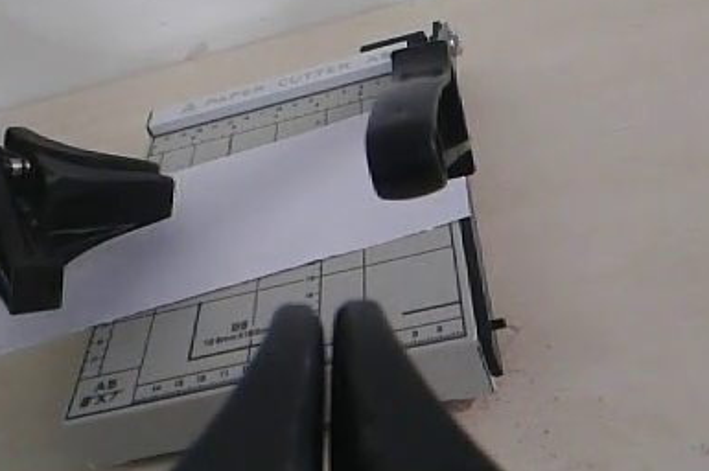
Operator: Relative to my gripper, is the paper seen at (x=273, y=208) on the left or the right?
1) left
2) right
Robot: 1
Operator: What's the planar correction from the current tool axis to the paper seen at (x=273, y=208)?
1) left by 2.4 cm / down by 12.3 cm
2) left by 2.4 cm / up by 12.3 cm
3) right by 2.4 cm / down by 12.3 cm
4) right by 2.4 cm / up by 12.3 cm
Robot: 1
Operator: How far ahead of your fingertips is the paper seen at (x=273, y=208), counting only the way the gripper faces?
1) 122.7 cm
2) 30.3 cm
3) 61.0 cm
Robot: 2
